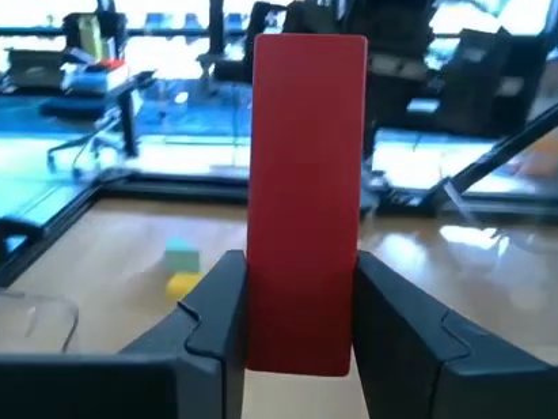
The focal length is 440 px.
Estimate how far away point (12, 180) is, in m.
2.958
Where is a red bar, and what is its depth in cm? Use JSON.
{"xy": [307, 197], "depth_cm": 9.4}
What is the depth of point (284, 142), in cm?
9.4
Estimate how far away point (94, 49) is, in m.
2.184
